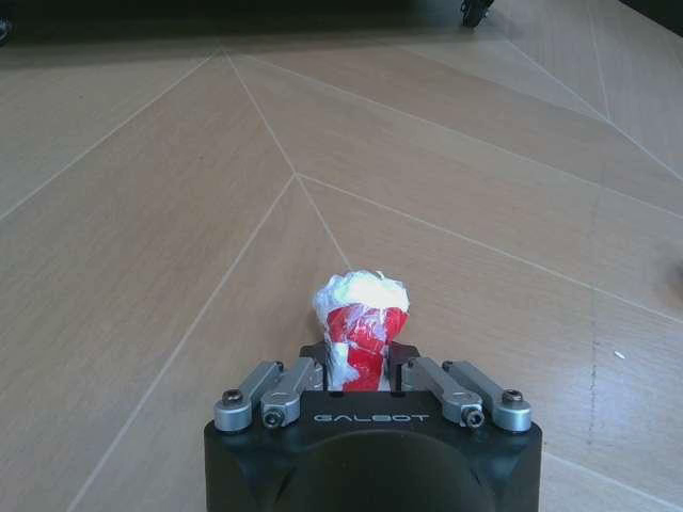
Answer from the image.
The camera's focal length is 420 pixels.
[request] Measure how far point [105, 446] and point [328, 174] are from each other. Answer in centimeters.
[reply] Close to 23.4 centimeters.
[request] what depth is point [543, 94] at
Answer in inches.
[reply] 19.7 inches, roughly.
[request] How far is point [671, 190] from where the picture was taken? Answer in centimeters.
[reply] Depth: 42.1 centimeters.
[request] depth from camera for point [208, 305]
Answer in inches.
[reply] That's 9.7 inches.
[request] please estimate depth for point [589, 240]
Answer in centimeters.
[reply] 34.7 centimeters.
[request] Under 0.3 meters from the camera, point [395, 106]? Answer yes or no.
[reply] no
